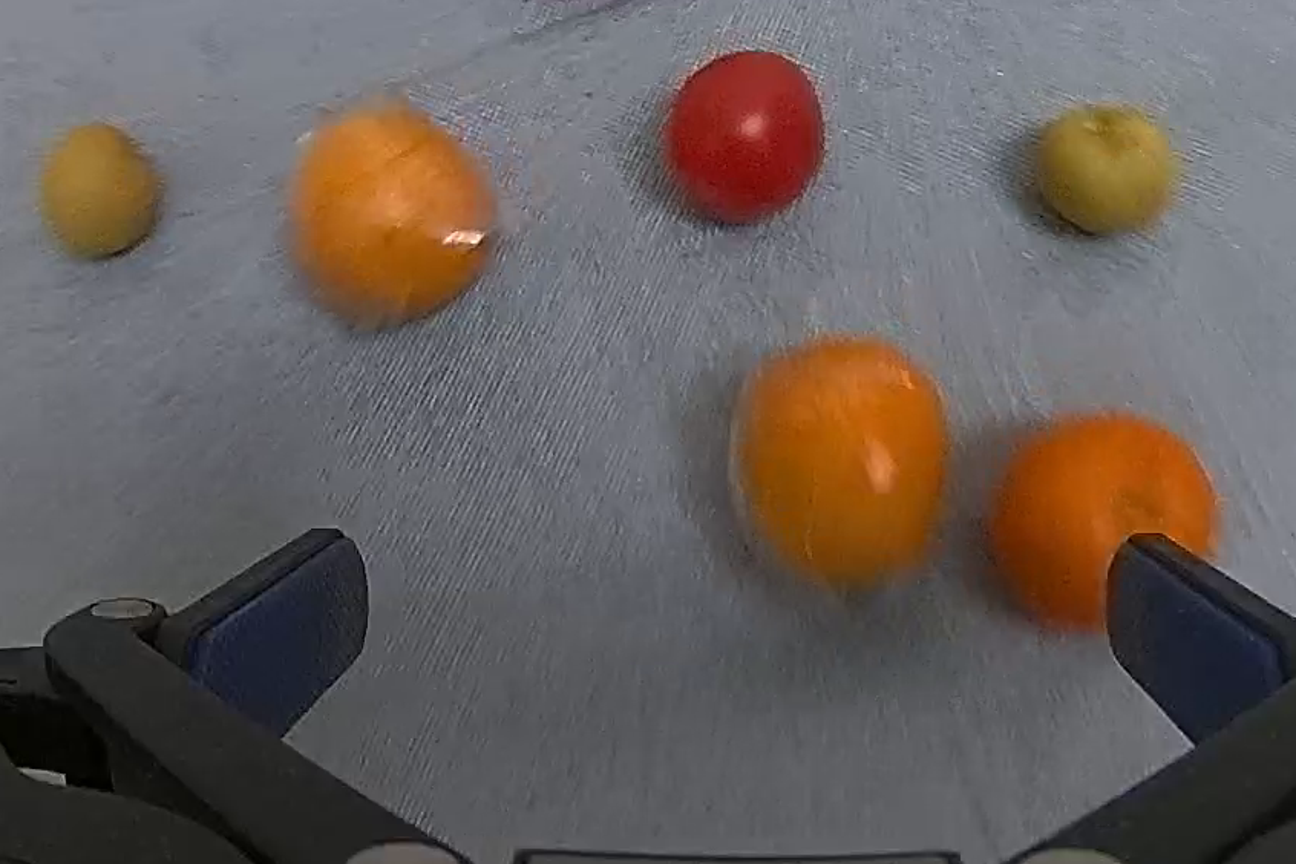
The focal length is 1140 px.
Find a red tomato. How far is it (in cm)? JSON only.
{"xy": [746, 132], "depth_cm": 19.6}
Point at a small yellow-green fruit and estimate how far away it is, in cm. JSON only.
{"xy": [100, 193], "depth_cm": 20.3}
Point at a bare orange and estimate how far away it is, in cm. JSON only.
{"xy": [1086, 484], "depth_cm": 17.4}
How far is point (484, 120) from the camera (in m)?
0.219
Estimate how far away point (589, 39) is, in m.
0.225
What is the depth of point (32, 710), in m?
0.079
